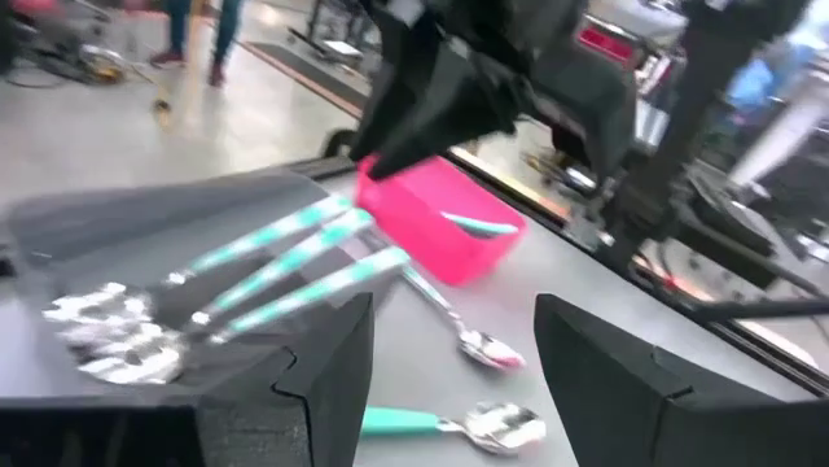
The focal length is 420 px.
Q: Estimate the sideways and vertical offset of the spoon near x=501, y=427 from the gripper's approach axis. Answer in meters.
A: Right: 0.051 m, down: 0.183 m
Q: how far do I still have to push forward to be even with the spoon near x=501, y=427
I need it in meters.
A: 0.148 m
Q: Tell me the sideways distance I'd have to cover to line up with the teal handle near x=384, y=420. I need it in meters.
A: Left: 0.033 m
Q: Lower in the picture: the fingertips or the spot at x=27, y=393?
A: The spot at x=27, y=393
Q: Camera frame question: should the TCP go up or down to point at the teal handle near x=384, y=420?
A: Down
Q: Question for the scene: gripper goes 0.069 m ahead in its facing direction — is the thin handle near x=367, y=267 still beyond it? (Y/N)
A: Y
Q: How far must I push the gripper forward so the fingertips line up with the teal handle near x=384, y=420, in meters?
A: 0.116 m
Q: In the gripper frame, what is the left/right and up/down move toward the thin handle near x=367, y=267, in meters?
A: Left: 0.045 m, down: 0.060 m
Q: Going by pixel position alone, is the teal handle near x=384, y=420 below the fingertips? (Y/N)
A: Y
